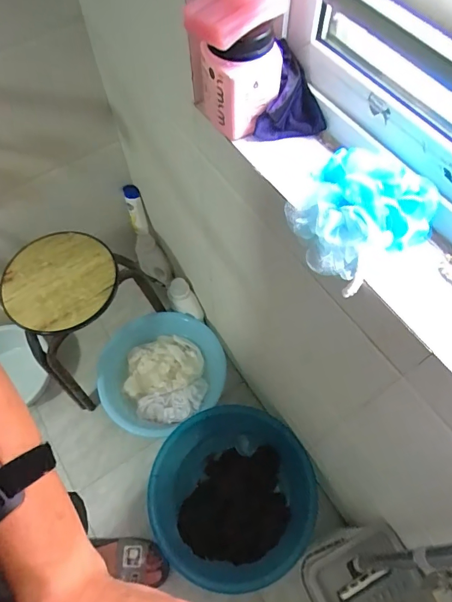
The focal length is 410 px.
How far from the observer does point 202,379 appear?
4.243 ft

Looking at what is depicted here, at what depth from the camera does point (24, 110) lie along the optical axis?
0.902 m

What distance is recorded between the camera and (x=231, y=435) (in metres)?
1.189

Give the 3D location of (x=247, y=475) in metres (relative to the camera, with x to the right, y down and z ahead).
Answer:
(0.059, 0.492, 1.156)

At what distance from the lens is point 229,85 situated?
1.529 feet

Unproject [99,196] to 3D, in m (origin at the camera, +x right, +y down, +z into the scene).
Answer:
(-0.364, -0.301, 1.180)

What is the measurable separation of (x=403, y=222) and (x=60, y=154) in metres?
0.917

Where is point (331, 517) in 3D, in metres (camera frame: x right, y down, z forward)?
(0.268, 0.551, 1.047)

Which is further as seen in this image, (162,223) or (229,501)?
(162,223)

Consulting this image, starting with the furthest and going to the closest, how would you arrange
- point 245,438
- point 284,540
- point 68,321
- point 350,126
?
point 245,438 → point 284,540 → point 68,321 → point 350,126

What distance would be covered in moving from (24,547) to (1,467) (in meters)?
0.050

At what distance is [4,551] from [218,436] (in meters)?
0.975

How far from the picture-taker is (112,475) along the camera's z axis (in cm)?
123.0

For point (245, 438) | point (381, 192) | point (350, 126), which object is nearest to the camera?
point (381, 192)

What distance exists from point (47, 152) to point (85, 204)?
188 millimetres

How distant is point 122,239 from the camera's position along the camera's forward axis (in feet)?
4.220

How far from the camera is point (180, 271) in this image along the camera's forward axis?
1.372 meters

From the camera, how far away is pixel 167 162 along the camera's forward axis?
116.3 centimetres

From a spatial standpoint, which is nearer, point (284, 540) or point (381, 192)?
point (381, 192)

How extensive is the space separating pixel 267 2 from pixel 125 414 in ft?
3.566

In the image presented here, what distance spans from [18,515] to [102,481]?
1074 mm

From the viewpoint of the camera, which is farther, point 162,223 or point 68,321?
point 162,223

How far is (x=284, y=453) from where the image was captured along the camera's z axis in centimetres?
115.9
